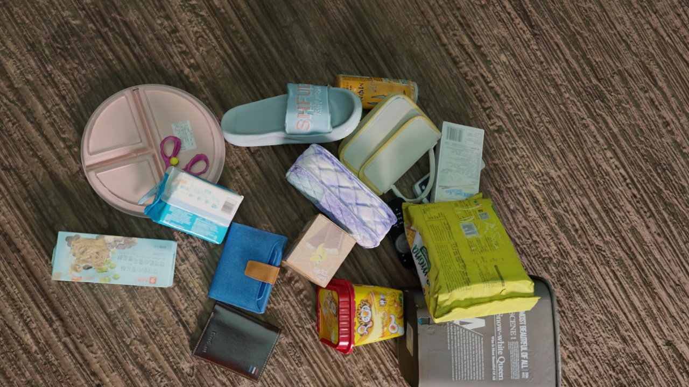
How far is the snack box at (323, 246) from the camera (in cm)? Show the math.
Edge pixels: (336, 224), (301, 275)
True size ≈ 10.4 cm
Size in pixels = sqrt((336 - 301)^2 + (275 - 224)^2) = 62 px
Focal length ≈ 490 px
Depth = focal length * true size / size in pixels = 490 * 10.4 / 62 = 82.2 cm
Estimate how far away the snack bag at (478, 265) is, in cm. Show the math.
Edge pixels: (450, 201), (485, 316)
True size ≈ 19.1 cm
Size in pixels = sqrt((485 - 450)^2 + (316 - 201)^2) = 120 px
Depth = focal length * true size / size in pixels = 490 * 19.1 / 120 = 78.0 cm
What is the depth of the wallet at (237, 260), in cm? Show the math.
Edge pixels: (259, 229), (235, 306)
True size ≈ 13.4 cm
Size in pixels = sqrt((259 - 235)^2 + (306 - 229)^2) = 81 px
Depth = focal length * true size / size in pixels = 490 * 13.4 / 81 = 81.1 cm
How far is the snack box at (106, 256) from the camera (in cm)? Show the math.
Edge pixels: (52, 255), (175, 265)
True size ≈ 19.4 cm
Size in pixels = sqrt((175 - 52)^2 + (265 - 255)^2) = 123 px
Depth = focal length * true size / size in pixels = 490 * 19.4 / 123 = 77.3 cm
